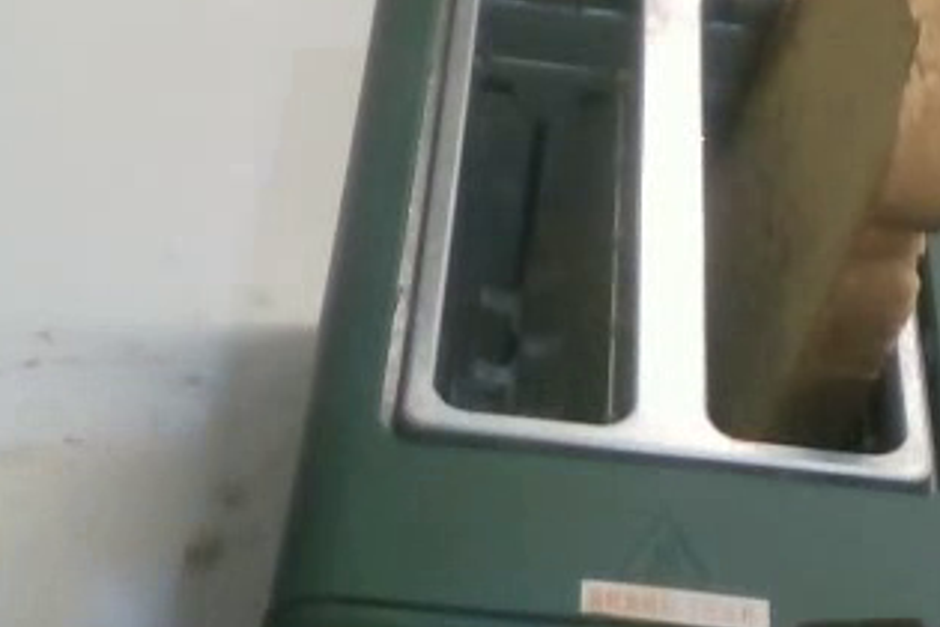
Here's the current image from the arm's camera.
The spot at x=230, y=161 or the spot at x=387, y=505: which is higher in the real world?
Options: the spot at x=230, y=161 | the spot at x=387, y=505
the spot at x=387, y=505
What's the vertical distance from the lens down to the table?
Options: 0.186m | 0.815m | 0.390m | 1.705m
0.390m
